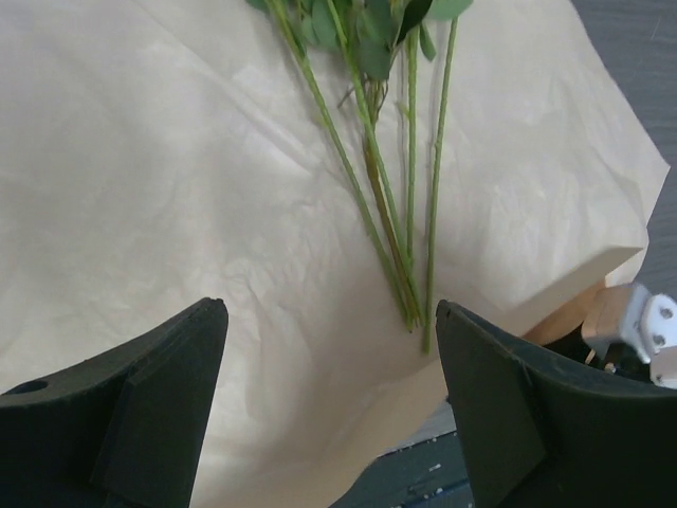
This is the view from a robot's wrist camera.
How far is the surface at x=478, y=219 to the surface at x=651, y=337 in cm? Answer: 18.7
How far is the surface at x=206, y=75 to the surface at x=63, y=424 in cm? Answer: 25.9
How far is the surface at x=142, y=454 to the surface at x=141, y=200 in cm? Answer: 21.7
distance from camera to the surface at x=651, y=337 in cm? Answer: 20.6
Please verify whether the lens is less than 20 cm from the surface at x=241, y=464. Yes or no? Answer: No
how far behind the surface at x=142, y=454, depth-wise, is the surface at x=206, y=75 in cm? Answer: 18.6
